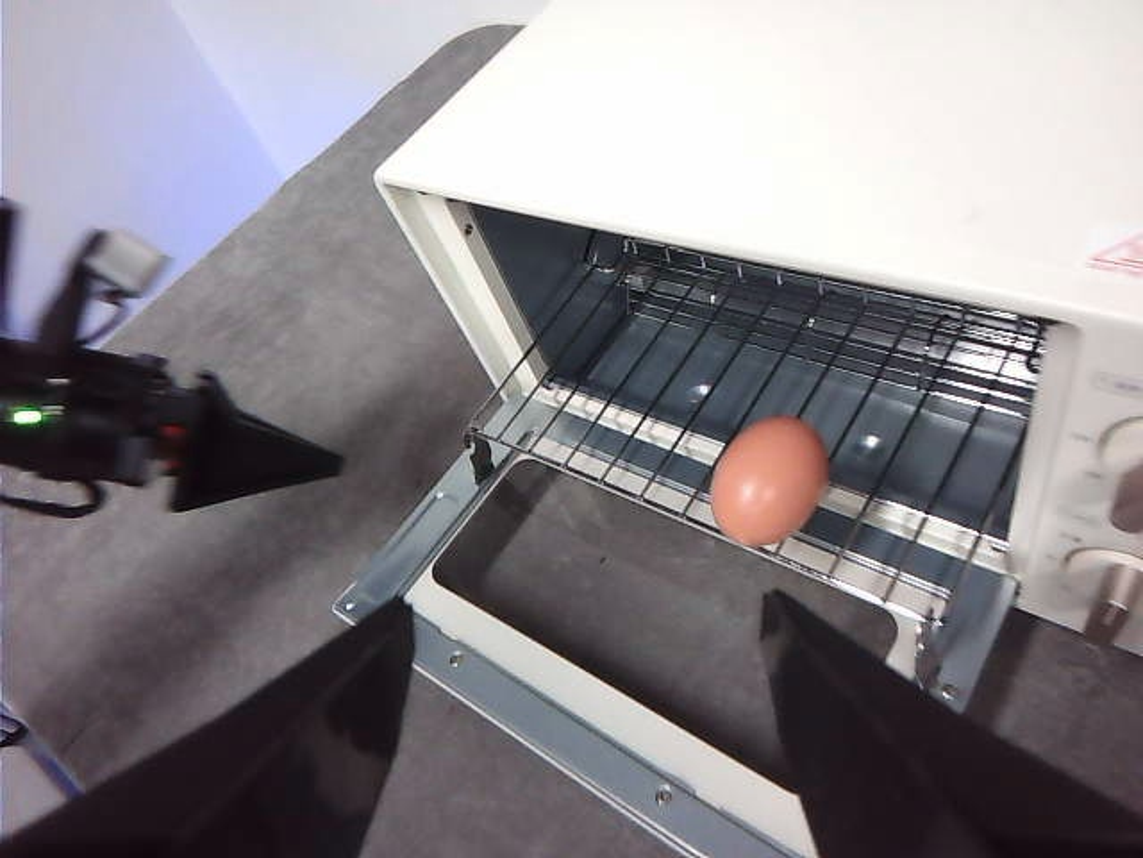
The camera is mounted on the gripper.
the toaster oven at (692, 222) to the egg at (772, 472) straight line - 11.7 centimetres.
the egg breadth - 4.6 centimetres.
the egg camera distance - 34.2 centimetres.
